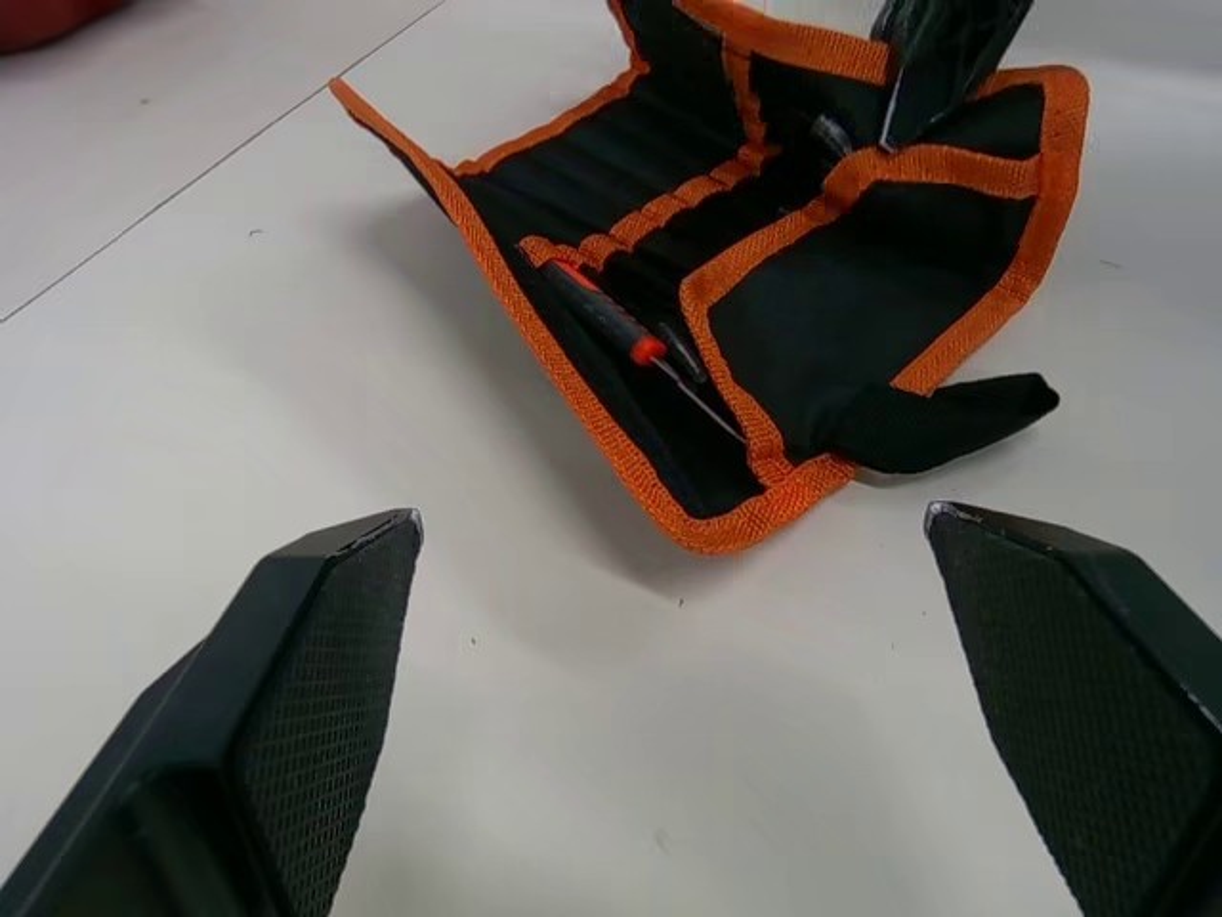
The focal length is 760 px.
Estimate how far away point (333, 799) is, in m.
0.071
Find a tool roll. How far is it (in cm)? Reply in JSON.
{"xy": [802, 327], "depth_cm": 20.3}
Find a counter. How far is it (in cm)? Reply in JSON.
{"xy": [573, 763], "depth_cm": 14.8}
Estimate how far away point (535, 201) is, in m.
0.246
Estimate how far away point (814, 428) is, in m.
0.182
